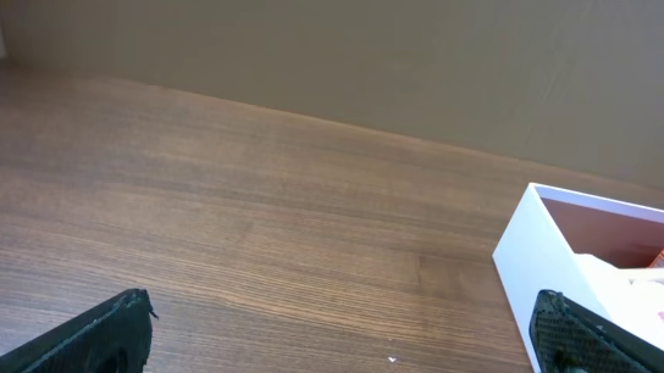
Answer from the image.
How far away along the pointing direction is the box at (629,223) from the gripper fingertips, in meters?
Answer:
0.24 m
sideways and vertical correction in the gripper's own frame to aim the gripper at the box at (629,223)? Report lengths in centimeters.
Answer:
right by 27 cm, down by 14 cm
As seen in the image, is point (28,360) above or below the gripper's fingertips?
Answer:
below
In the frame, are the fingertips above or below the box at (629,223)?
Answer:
below
